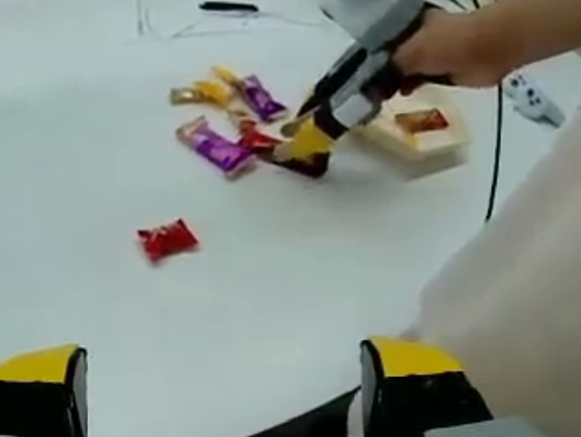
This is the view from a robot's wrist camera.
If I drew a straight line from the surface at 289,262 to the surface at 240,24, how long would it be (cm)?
Somewhere around 51.6 centimetres.
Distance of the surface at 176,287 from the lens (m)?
Roughly 0.282 metres.
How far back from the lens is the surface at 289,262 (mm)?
It's roughly 321 millimetres from the lens.
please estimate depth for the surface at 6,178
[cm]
Its depth is about 30.6 centimetres.
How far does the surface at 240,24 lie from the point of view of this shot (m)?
0.647 metres or so.
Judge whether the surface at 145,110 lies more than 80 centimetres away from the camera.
Nope.
